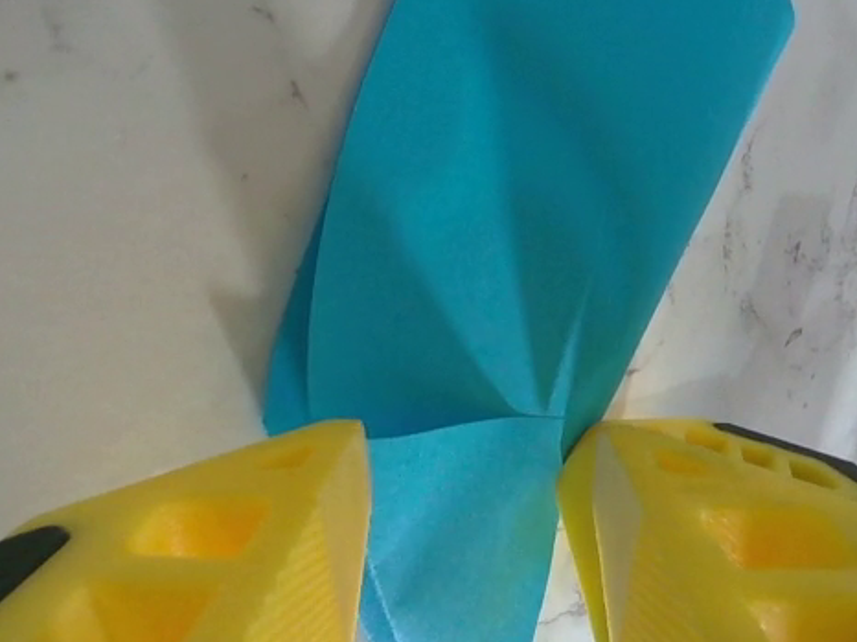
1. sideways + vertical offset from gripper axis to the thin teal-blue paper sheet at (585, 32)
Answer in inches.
right 0.6in, up 1.7in
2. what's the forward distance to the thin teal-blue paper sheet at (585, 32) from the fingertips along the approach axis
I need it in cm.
5.1cm
